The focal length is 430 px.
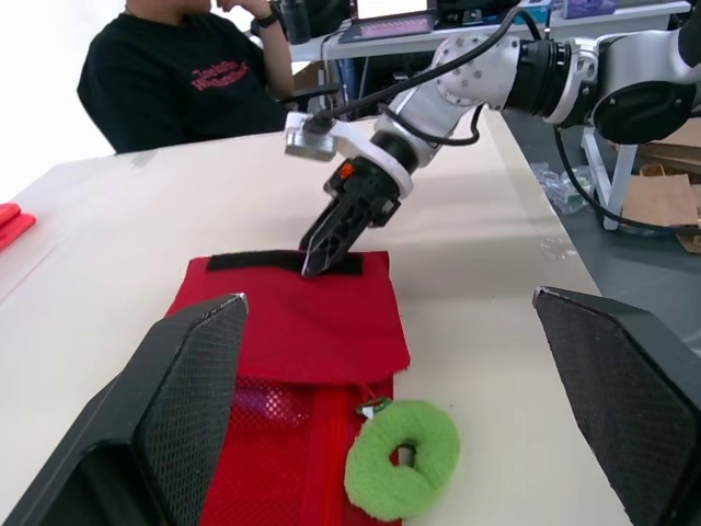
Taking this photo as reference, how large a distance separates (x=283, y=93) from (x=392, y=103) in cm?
88.9

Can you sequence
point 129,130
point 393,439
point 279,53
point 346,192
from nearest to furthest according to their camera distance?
1. point 393,439
2. point 346,192
3. point 129,130
4. point 279,53

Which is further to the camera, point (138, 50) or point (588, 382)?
point (138, 50)

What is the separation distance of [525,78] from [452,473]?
28.9 centimetres

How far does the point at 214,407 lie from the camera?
0.261ft

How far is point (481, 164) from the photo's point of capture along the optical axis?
0.50m

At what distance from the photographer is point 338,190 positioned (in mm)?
349

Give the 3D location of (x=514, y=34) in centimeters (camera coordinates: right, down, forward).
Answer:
(12.9, -18.3, 34.2)

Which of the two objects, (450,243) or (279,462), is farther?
(450,243)

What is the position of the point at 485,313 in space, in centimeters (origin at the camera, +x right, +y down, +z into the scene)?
(10.0, 3.8, 32.5)

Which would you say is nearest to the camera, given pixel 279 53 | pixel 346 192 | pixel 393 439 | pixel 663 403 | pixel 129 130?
pixel 663 403

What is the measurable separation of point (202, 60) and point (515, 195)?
0.80 m

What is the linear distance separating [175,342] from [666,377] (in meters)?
0.07

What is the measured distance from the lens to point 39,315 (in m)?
0.42

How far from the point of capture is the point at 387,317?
31.6cm

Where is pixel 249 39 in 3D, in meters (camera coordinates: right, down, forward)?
(-0.264, -0.572, 1.096)

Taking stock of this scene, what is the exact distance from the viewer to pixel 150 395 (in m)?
0.06

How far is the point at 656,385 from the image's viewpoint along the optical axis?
6.2 cm

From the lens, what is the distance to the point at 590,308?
0.260 feet

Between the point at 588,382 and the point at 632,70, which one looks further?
the point at 632,70

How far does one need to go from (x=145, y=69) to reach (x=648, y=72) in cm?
86.7

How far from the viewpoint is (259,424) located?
268mm

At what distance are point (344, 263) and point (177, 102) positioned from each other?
0.72m
